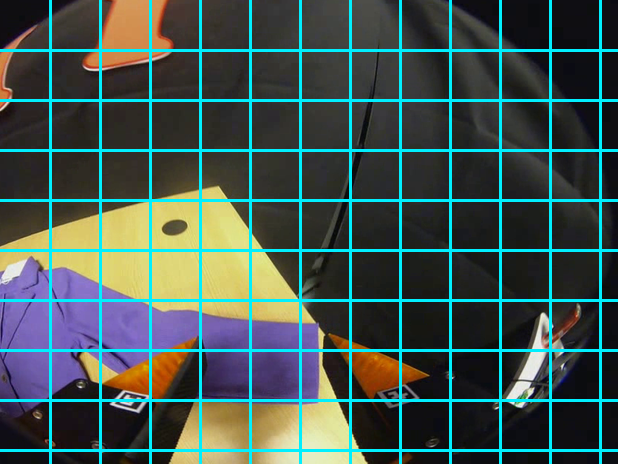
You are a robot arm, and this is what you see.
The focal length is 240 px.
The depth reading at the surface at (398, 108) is 51.3 cm.
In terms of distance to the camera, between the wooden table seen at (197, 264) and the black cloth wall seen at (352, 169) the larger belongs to the black cloth wall.
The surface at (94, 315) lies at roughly 21.6 cm from the camera.
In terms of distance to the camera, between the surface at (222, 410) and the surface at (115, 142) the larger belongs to the surface at (115, 142).
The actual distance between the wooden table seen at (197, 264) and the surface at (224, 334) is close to 15.7 cm.
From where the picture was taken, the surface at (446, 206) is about 53.8 cm away.
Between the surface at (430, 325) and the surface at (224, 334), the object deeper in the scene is the surface at (430, 325).
